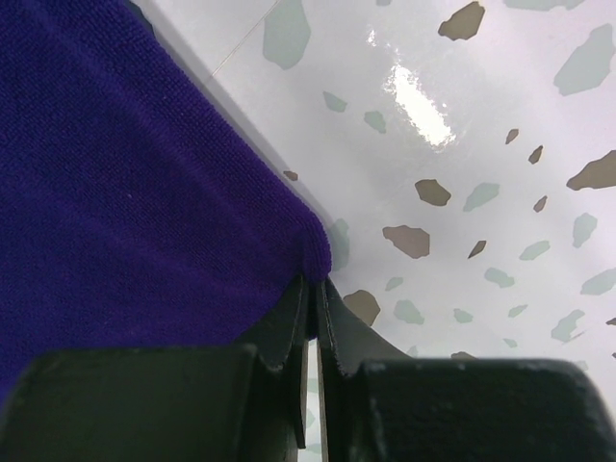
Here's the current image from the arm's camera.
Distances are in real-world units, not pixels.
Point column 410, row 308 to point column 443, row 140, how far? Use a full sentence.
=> The direct distance between point column 410, row 308 and point column 443, row 140 works out to 0.072 metres.
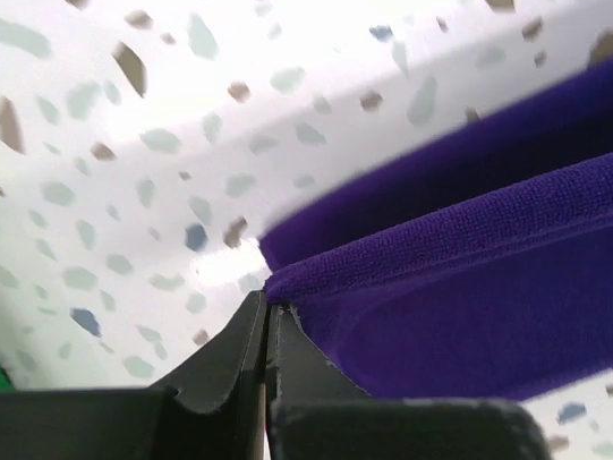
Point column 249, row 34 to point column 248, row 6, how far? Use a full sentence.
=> The direct distance between point column 249, row 34 and point column 248, row 6 works out to 0.012 metres.
